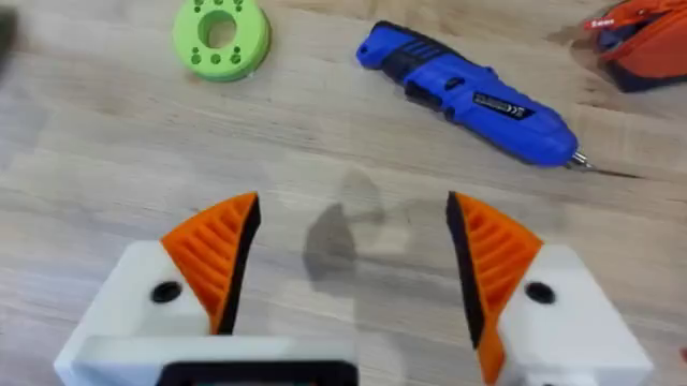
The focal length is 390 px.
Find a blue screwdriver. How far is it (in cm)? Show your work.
Pixel: (471, 95)
Edge pixels: (367, 38), (620, 176)
Size in pixels = √((620 - 367)² + (176 - 38)²) = 288 px
Actual size ≈ 25.9 cm
Depth = focal length × actual size / size in pixels = 390 × 25.9 / 288 = 35.1 cm
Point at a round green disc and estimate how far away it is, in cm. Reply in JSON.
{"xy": [221, 39], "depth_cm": 38.6}
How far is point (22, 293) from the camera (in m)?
0.384
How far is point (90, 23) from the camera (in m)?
0.397
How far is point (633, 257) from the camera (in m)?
0.348
